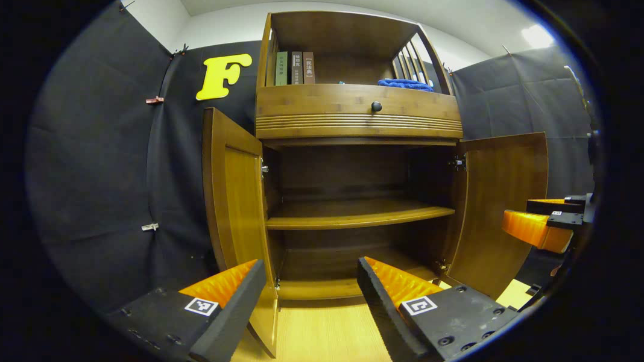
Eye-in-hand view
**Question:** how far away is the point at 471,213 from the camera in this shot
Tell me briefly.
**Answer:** Roughly 39.4cm.

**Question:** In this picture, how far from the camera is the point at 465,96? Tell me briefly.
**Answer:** It's roughly 100.5cm from the lens.

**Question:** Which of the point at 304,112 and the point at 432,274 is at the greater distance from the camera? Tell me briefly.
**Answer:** The point at 432,274, I'd say.

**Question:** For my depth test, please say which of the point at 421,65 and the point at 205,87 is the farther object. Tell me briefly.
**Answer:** The point at 205,87 lies farther out.

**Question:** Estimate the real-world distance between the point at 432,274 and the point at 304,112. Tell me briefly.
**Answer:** The distance is about 71.0cm.

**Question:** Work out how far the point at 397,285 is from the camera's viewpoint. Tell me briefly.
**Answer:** 9.6cm or so.

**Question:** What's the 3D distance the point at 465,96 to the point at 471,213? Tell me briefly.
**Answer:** About 121.3cm.

